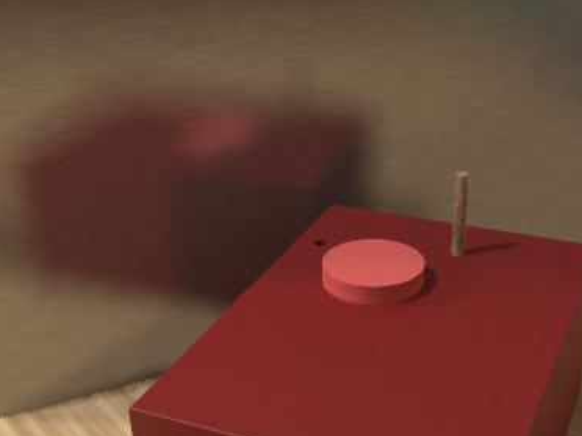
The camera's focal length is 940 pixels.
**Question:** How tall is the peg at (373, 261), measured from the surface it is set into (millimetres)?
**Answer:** About 8 millimetres

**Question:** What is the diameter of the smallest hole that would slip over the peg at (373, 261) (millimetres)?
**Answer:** About 41 millimetres

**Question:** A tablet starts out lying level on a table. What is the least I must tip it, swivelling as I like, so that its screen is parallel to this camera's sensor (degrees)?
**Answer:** About 65 degrees

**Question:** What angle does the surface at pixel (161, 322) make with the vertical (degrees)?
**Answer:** About 0 degrees

